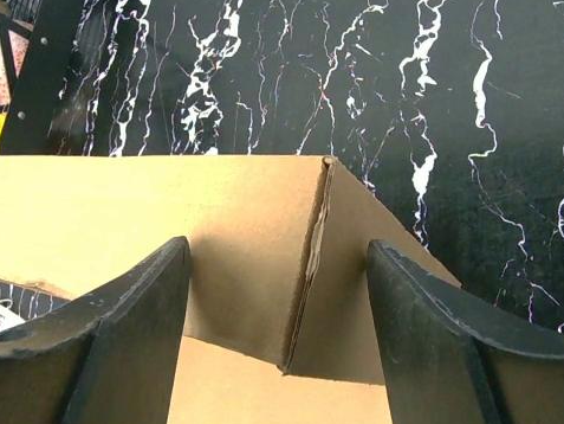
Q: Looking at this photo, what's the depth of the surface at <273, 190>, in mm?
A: Approximately 142 mm.
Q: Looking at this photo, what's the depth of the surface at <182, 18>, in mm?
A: Approximately 487 mm.
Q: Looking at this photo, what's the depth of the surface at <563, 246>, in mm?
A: Approximately 252 mm.
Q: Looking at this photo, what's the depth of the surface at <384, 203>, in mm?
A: Approximately 313 mm.
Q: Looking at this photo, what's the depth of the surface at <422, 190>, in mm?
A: Approximately 301 mm.
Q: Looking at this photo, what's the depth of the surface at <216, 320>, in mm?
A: Approximately 139 mm.
